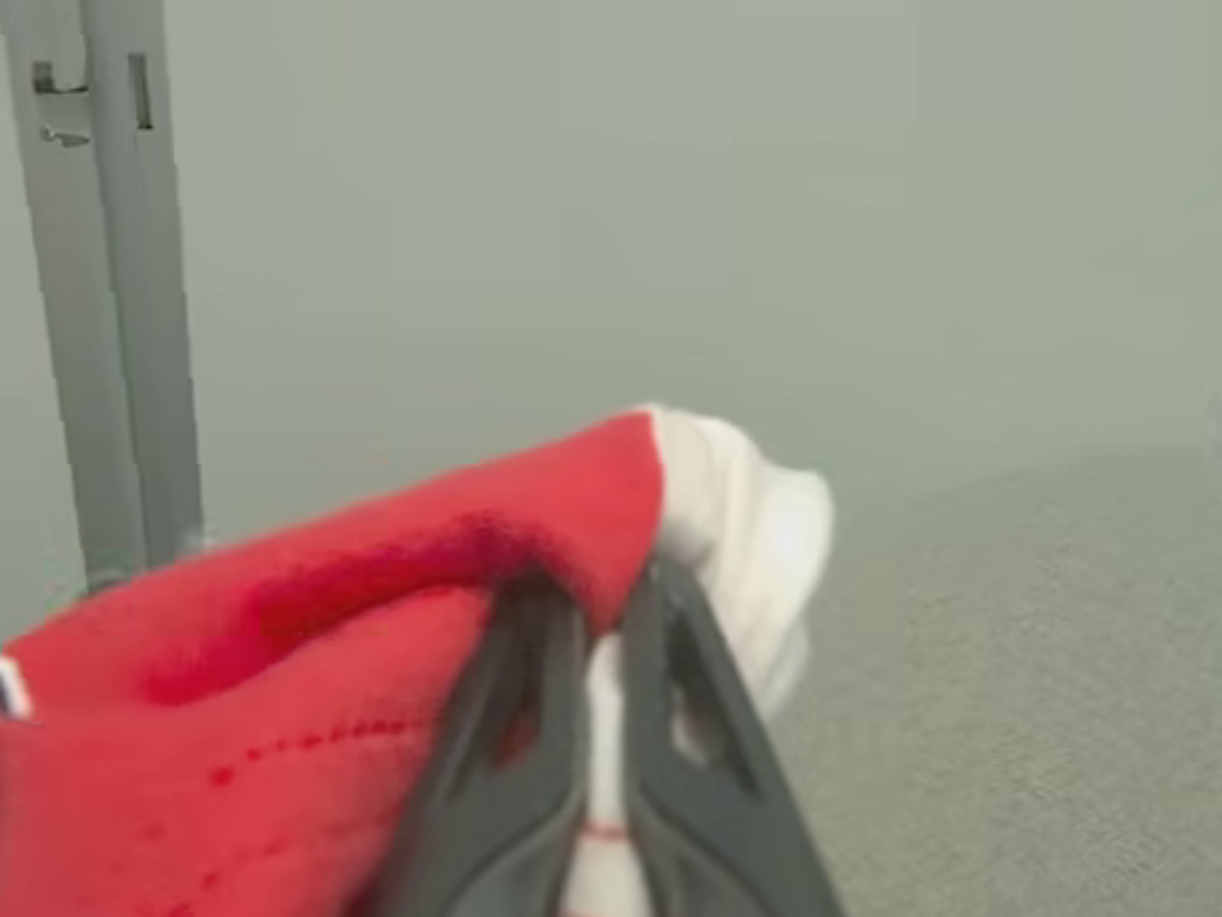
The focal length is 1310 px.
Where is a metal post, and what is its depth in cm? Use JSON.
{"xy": [89, 89], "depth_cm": 59.7}
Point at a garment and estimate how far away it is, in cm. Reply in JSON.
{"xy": [108, 894], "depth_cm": 7.3}
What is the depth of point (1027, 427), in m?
1.040
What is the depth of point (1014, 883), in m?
0.351
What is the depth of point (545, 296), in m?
0.767
